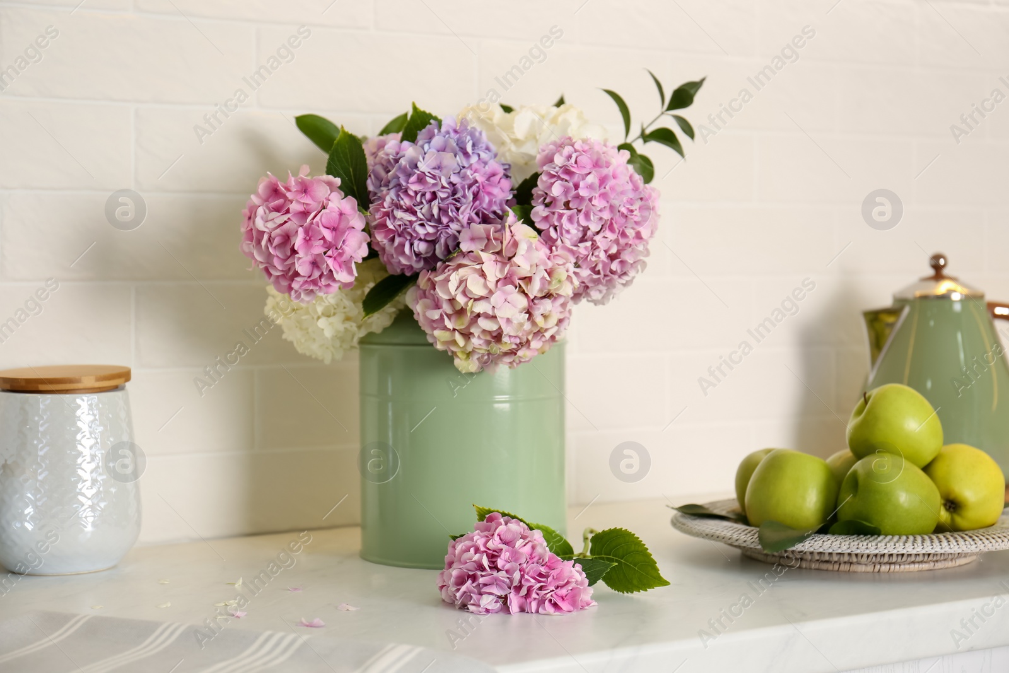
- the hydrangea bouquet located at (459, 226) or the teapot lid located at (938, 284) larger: the hydrangea bouquet
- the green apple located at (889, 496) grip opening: 75 mm
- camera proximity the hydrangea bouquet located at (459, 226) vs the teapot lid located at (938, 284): the hydrangea bouquet
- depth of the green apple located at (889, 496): 1090 mm
